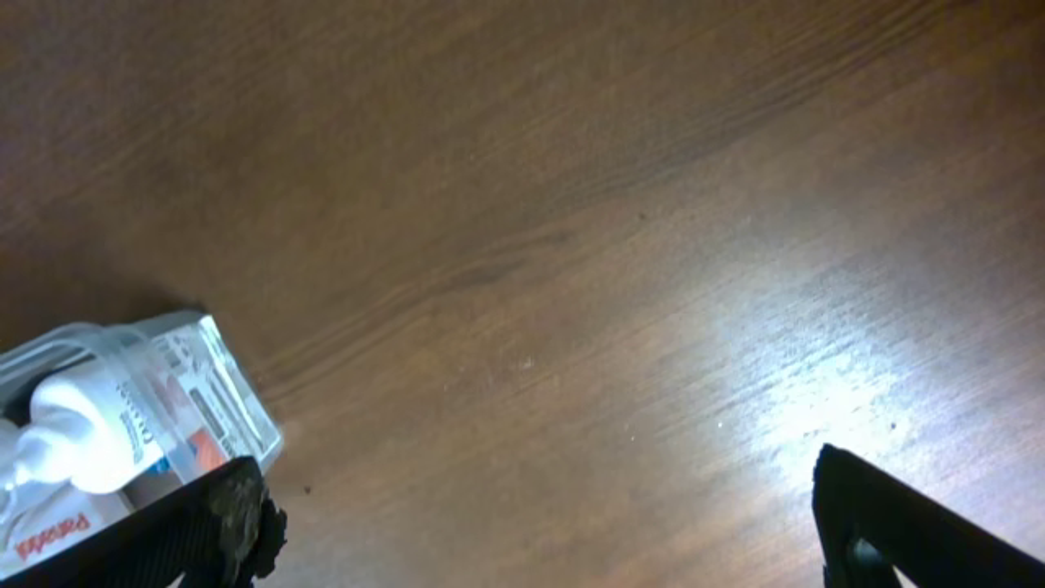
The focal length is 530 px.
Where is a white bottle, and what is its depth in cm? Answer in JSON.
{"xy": [88, 446], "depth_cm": 24.5}
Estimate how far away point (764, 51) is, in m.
0.309
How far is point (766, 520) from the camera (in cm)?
36.7
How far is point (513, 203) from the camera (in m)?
0.326
